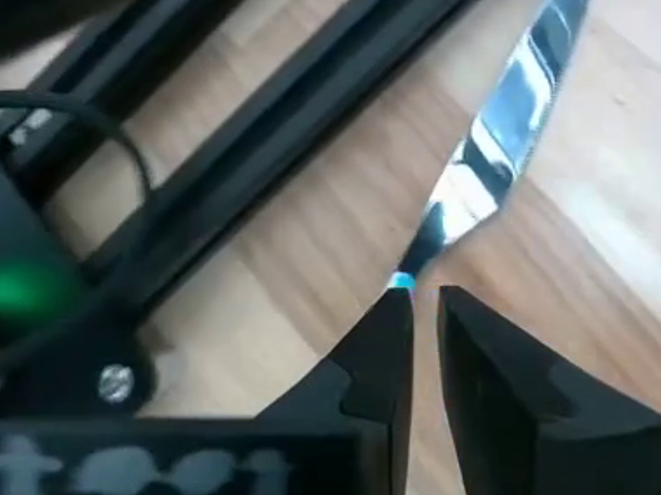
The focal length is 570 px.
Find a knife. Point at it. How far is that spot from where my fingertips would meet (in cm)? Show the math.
Where the fingertips would meet: pixel (430, 314), depth ≈ 11.0 cm
Knife: pixel (515, 103), depth ≈ 16.3 cm
Forward = object depth - fingertip depth = 16.3 - 11.0 = 5.3 cm
Right of the fingertips ≈ 3.0 cm
Down from the fingertips ≈ -5.1 cm
Distance = sqrt(forward^2 + right^2 + down^2) = sqrt(5.3^2 + 3.0^2 + (-5.1)^2) = 7.9 cm
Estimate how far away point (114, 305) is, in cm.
15.9
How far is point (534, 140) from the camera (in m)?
0.162
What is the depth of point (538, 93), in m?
0.162
